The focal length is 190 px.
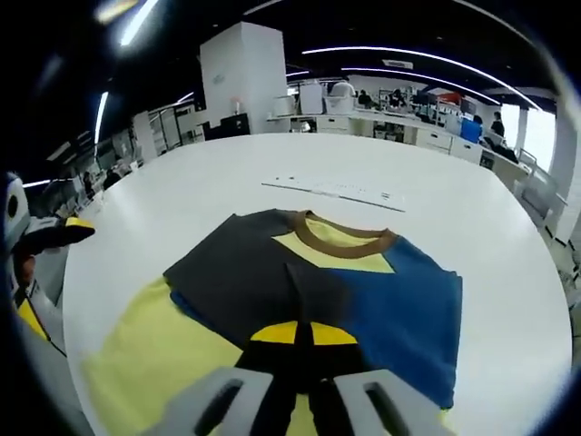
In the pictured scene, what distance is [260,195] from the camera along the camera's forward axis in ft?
1.190

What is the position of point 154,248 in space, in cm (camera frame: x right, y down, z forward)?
(-25.2, 2.6, 26.2)

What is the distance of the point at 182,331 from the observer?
150mm

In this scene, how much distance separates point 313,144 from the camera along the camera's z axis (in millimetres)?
675

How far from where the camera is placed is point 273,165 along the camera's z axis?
0.502m

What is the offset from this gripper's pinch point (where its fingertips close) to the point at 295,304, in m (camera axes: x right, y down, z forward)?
(-0.016, 0.011, 0.043)

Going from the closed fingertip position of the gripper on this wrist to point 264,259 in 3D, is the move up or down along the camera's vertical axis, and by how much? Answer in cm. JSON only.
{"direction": "up", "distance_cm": 2.5}

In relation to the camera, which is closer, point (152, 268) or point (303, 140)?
point (152, 268)

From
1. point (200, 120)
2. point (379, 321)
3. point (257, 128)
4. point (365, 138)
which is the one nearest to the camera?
point (379, 321)

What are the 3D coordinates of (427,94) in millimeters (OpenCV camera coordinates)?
(3497, -3854, 3330)

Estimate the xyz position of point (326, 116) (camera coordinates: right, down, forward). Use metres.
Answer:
(0.296, -1.328, 1.870)

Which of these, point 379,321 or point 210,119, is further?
point 210,119

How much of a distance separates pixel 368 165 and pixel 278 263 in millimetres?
384

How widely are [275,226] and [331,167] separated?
0.269 metres

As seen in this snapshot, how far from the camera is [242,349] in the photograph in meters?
0.139

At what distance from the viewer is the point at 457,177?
40.9 centimetres

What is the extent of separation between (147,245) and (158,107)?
6380mm

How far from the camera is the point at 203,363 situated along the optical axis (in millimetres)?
126

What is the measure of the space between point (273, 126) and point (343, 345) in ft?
9.650

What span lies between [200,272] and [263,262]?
0.262 feet

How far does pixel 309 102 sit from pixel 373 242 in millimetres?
2277

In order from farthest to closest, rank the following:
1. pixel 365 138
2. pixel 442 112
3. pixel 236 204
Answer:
pixel 442 112
pixel 365 138
pixel 236 204

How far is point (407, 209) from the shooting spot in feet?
0.954

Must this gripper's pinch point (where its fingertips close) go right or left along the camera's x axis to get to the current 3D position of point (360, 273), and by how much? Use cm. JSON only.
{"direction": "right", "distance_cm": 5.4}

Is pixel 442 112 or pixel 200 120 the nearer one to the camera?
pixel 200 120

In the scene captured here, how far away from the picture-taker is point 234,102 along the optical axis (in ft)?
6.847

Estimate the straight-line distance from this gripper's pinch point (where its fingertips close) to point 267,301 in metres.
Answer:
0.067
